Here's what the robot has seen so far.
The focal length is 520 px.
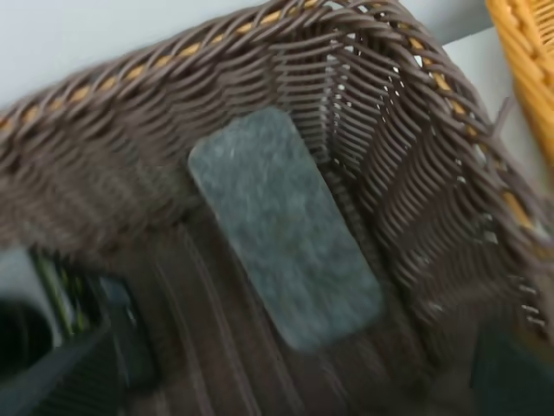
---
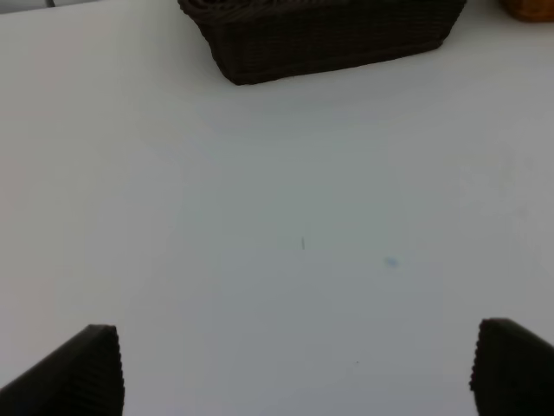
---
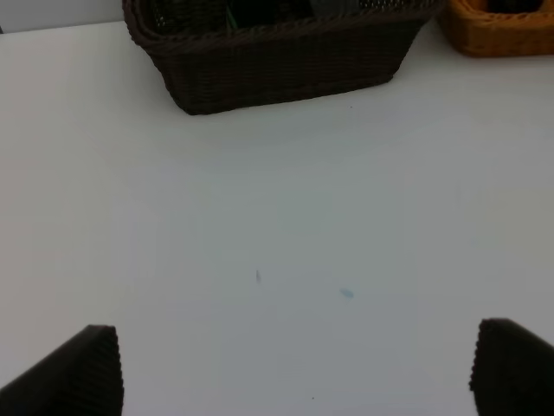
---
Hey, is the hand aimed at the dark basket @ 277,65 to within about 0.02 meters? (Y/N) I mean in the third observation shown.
Y

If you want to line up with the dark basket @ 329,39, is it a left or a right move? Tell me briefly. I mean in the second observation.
The dark basket @ 329,39 lies to the gripper's right.

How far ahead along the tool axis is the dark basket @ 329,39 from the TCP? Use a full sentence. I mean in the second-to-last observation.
Along where the gripper points, the separation between its tips and the dark basket @ 329,39 is 0.437 meters.

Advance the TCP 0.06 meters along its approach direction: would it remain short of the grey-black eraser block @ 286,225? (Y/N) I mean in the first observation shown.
Y

